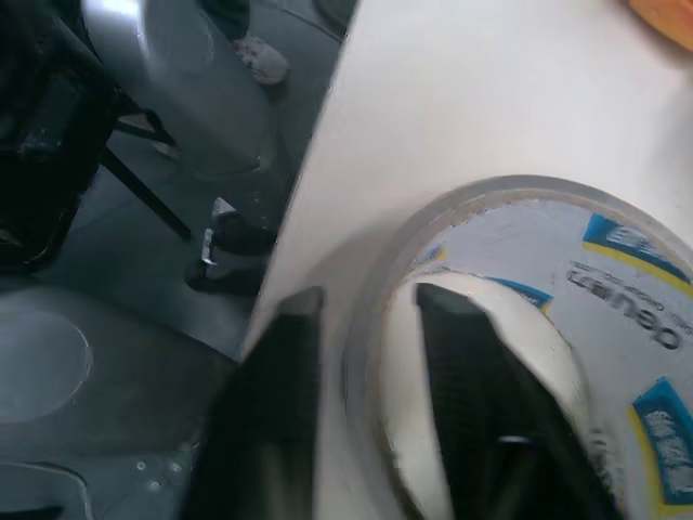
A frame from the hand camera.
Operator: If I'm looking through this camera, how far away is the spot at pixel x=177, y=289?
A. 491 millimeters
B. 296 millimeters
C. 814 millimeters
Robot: C. 814 millimeters
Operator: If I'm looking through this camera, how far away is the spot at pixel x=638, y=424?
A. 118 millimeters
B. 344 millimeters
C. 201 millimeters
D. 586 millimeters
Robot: A. 118 millimeters
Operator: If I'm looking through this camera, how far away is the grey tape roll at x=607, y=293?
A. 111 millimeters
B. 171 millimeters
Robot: A. 111 millimeters
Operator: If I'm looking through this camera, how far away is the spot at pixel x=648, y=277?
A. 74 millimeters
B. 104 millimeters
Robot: B. 104 millimeters
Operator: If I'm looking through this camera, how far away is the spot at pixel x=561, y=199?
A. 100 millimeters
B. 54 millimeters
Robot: A. 100 millimeters
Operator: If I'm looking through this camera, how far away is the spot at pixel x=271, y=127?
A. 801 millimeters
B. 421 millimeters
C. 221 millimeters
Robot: B. 421 millimeters
